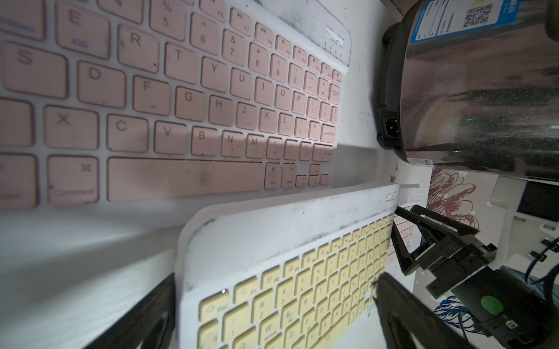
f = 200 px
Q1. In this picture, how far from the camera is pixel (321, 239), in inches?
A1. 5.5 in

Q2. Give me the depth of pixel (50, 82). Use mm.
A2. 69 mm

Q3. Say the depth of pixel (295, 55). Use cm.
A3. 14.2 cm

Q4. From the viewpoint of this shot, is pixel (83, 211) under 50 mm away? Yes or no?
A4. No

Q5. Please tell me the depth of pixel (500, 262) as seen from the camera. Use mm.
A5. 185 mm

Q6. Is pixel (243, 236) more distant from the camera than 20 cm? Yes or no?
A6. No

